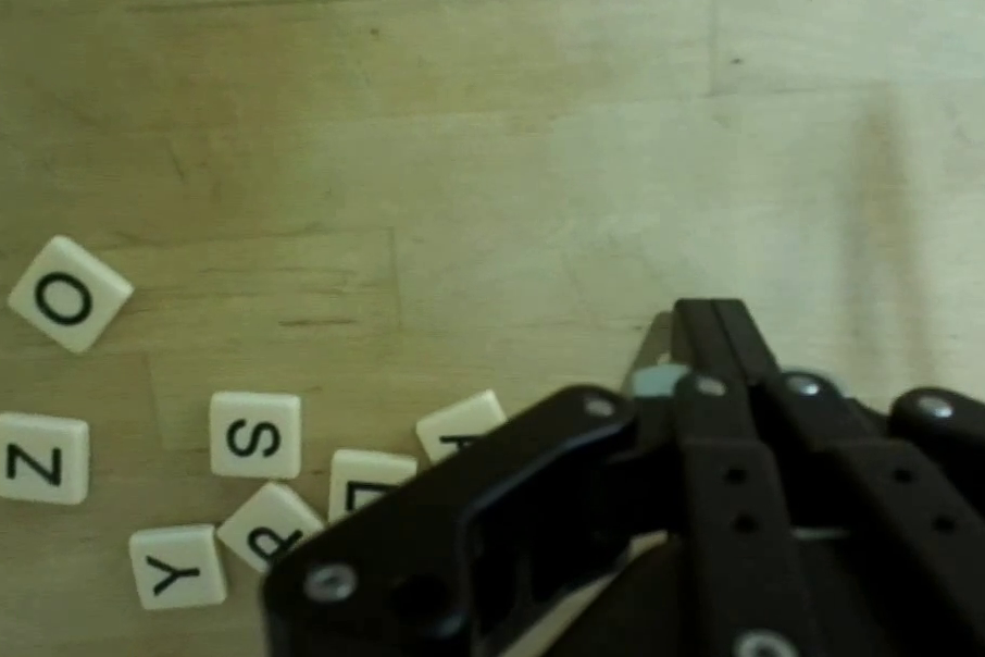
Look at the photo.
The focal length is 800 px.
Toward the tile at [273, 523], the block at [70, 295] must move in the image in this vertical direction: down.
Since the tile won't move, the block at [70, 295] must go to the right in the image to meet it.
